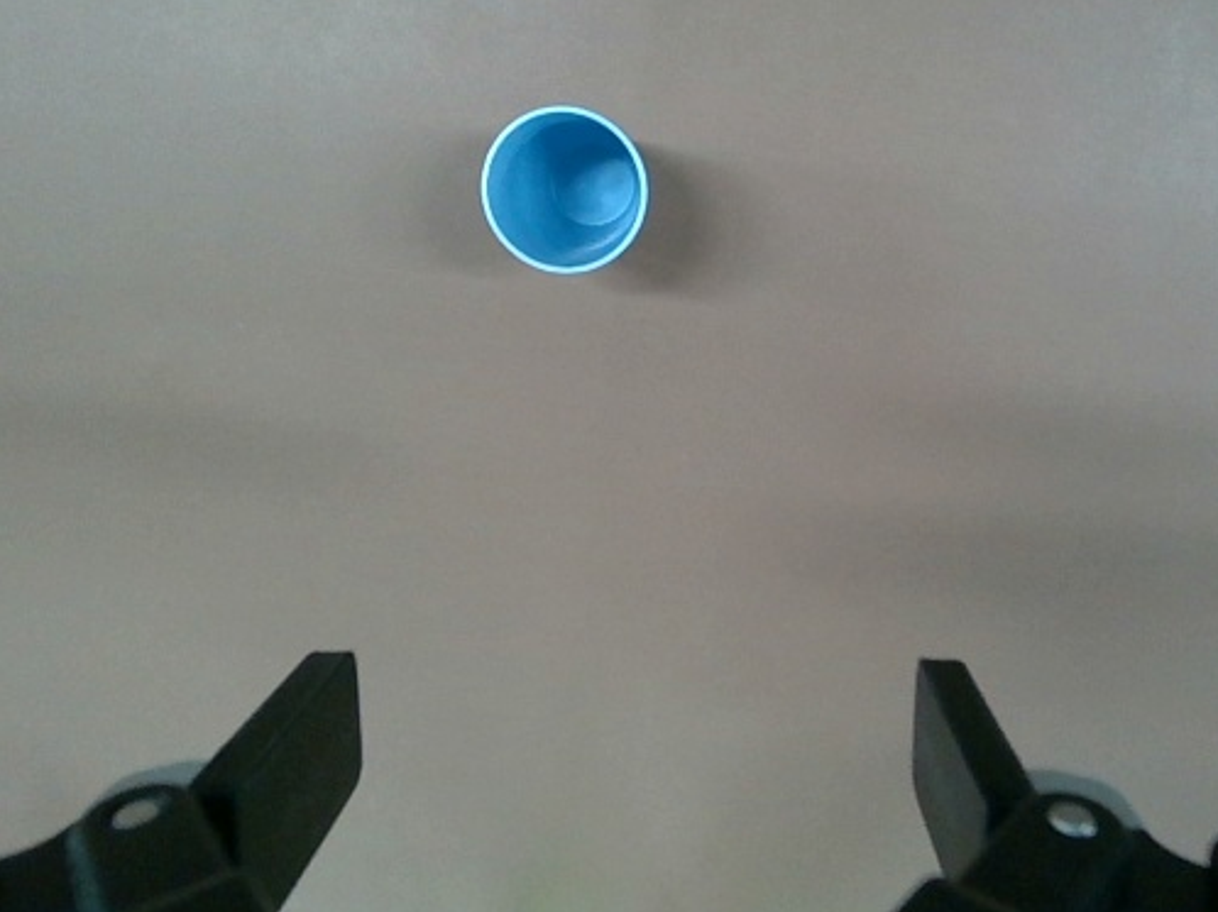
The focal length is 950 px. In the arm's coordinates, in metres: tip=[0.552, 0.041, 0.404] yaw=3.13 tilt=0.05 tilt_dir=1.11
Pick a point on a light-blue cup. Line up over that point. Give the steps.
Light-blue cup: at (563, 182)
Going straight down, the gripper lands at: (697, 326)
Offset right in the image ≈ -0.076 m
Offset up in the image ≈ 0.085 m
Image right, in the arm's axes = (cos(yaw), sin(yaw)) = (cos(3.13), sin(3.13)) = (-1.000, 0.012)
Image up, in the arm's axes = (-sin(yaw), cos(yaw)) = (-0.012, -1.000)
Move = offset right * image right + offset up * image up = -0.076 * (-1.000, 0.012) + 0.085 * (-0.012, -1.000) = (0.075, -0.086) m
New position = tip + move = (0.552, 0.041) + (0.075, -0.086) = (0.627, -0.045) m
Distance to move = sqrt(0.075^2 + (-0.086)^2) = 0.114 m
Already lined up (within 0.02 m)? 0.114 >= 0.02, so no
